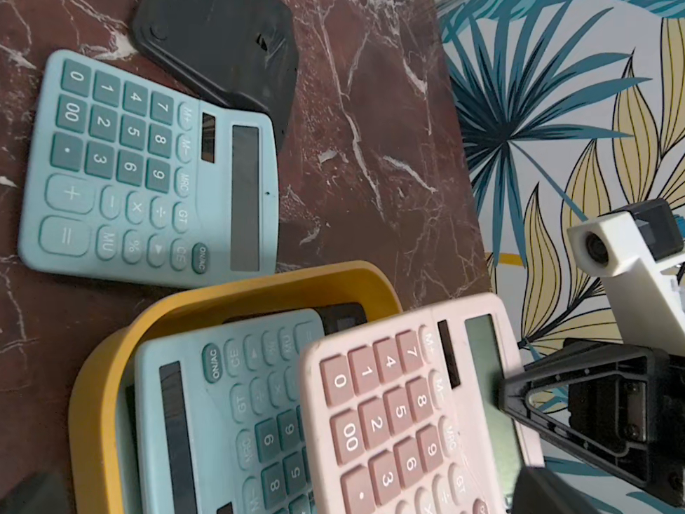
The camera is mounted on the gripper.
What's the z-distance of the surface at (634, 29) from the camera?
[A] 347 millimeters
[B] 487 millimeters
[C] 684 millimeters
C
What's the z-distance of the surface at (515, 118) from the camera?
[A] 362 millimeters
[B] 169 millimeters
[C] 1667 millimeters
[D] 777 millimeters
D
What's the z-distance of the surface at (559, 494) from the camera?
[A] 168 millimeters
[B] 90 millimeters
B
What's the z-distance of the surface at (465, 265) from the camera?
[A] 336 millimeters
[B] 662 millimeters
B
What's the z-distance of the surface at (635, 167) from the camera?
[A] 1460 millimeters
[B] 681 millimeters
B
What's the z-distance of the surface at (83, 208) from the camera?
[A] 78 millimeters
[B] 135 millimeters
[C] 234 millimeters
C
